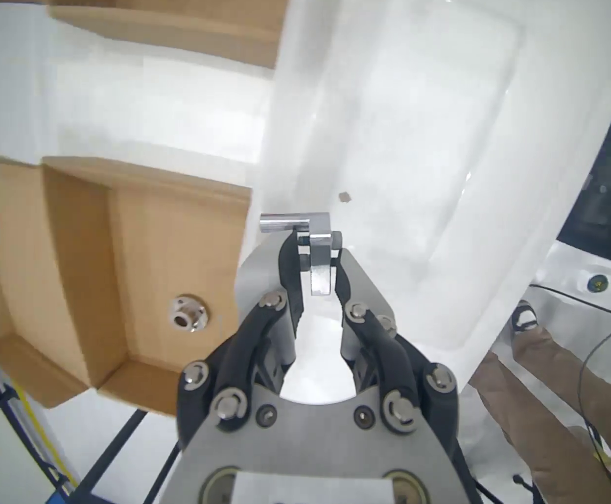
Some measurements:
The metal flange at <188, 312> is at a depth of 31.2 cm.
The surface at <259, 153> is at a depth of 23.8 cm.
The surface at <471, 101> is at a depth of 20.7 cm.
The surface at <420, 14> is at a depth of 18.8 cm.
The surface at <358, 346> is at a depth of 8.6 cm.
